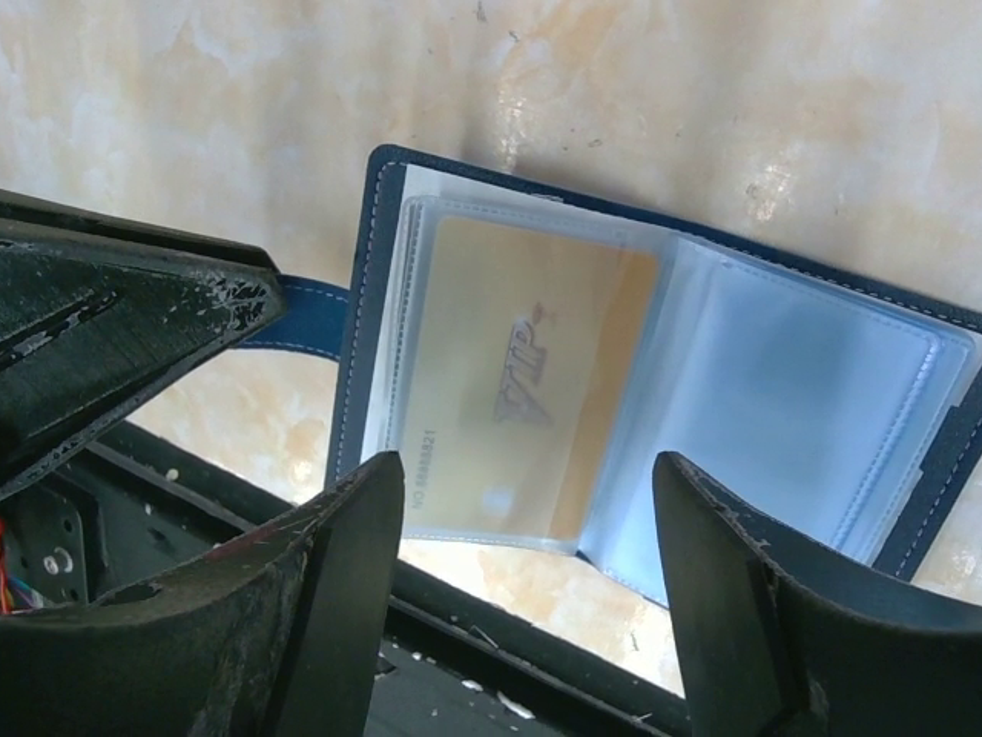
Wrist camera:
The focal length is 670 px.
With respect to the card holder seen at (579, 337), the fingertips show up on the left side of the frame.
Shifting the card holder seen at (579, 337) onto where the gold card seen at (537, 298) is means going, along the camera's axes, 0.4 in left, 0.4 in up and 0.1 in back.
